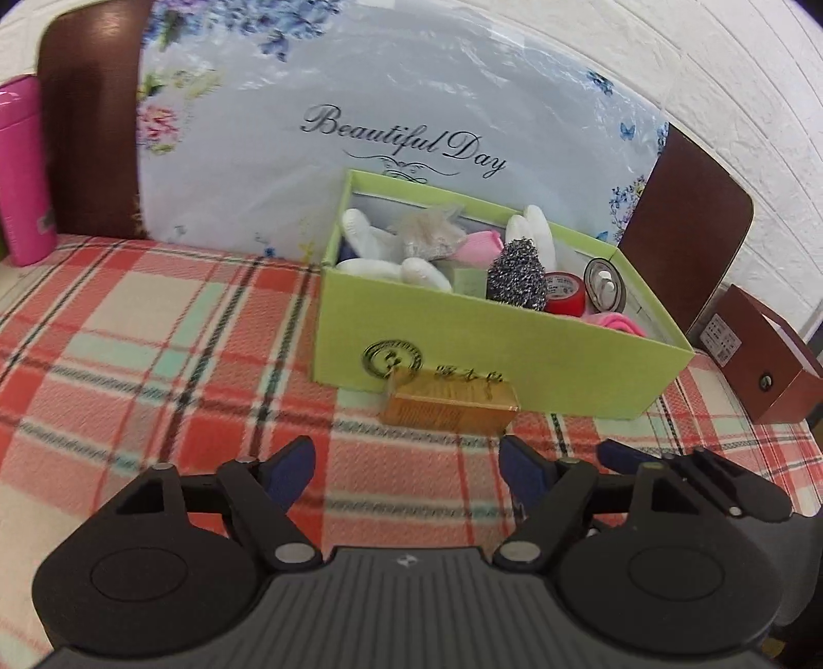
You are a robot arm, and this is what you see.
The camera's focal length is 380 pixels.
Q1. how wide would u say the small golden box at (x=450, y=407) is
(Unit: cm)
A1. 3.6 centimeters

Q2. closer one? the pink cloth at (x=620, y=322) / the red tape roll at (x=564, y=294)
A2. the pink cloth

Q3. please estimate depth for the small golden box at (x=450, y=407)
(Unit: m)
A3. 0.219 meters

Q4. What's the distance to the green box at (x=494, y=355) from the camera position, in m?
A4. 0.223 meters

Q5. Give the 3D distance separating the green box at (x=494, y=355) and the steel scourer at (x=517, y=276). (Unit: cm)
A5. 5.9 centimeters

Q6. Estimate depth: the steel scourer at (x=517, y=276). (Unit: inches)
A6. 9.5 inches

